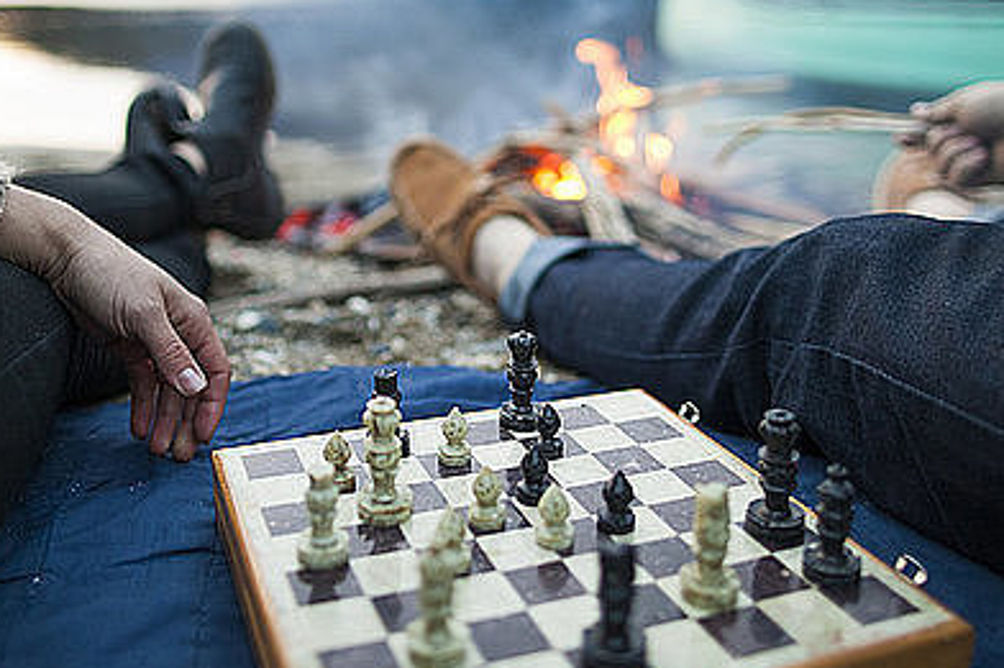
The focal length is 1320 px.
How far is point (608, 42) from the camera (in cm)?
225.4
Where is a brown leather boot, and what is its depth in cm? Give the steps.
Pixel: (449, 206)
Edge pixels: (403, 147), (493, 303)
Size in the image = √((493 − 403)² + (303 − 147)²) = 180 px
True size ≈ 20.2 cm
Distance from the camera = focal length × true size ÷ size in the image = 1320 × 20.2 ÷ 180 = 148.1 cm
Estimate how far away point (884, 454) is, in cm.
87.7
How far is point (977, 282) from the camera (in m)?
0.837
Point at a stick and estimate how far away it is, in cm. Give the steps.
Pixel: (341, 290)
Edge pixels: (211, 308), (452, 277)
Size in the image = √((452 − 211)² + (308 − 277)²) = 243 px
True size ≈ 28.6 cm
Distance from the camera = focal length × true size ÷ size in the image = 1320 × 28.6 ÷ 243 = 155.4 cm
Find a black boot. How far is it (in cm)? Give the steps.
Pixel: (221, 131)
Edge pixels: (208, 34), (239, 236)
Size in the image = √((239 − 208)² + (236 − 34)²) = 204 px
True size ≈ 25.1 cm
Distance from the camera = focal length × true size ÷ size in the image = 1320 × 25.1 ÷ 204 = 162.4 cm
